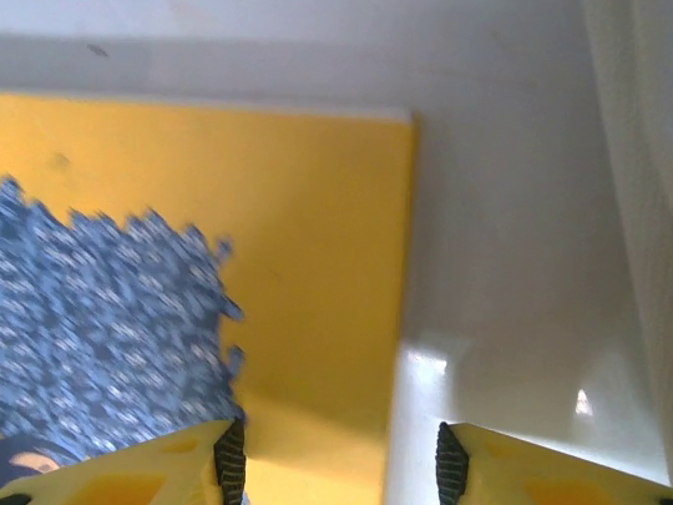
Q1. Camera distance of the spot at <30, 134>?
A1. approximately 3.7 inches

Q2. Checking: how far is the spot at <350, 337> from my camera right now?
A2. approximately 3.7 inches

Q3. Guess how far the spot at <487, 289> is from the lens.
A3. approximately 3.3 inches

